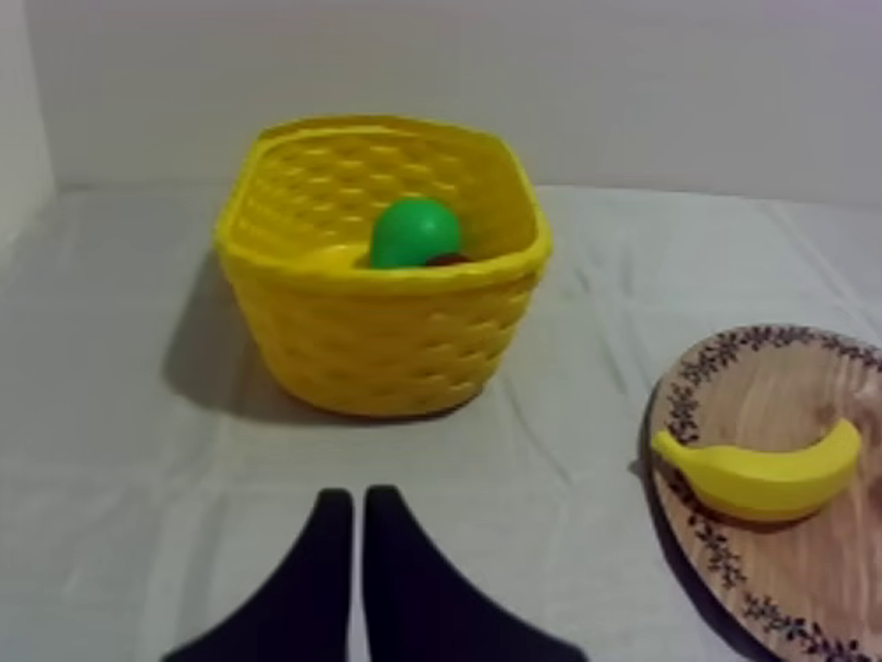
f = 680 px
In this photo, of the yellow basket at x=384, y=338 and the green fruit at x=418, y=226, the more distant one is the green fruit.
The estimated distance from the green fruit at x=418, y=226 to the banana at x=757, y=486 is 28.2 centimetres.
In this image, the depth of the banana at x=757, y=486 is roughly 29.6 centimetres.
